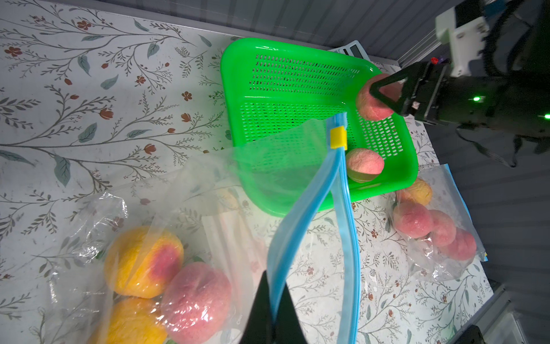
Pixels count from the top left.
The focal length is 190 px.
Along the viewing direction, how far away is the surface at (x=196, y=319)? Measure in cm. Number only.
19.6
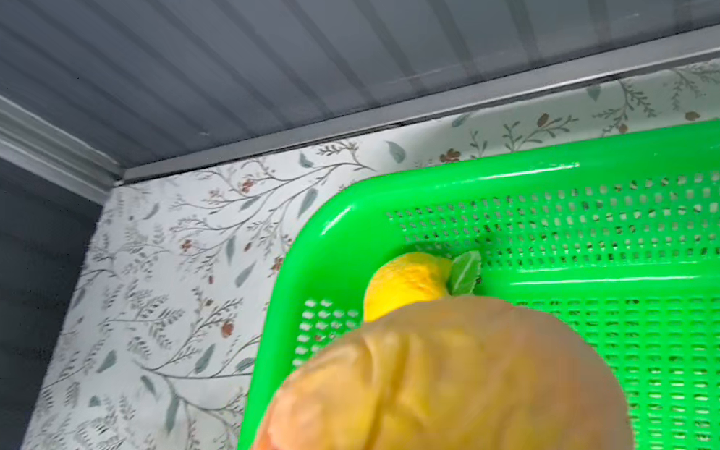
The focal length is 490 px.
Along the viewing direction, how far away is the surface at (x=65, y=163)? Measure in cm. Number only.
69.9
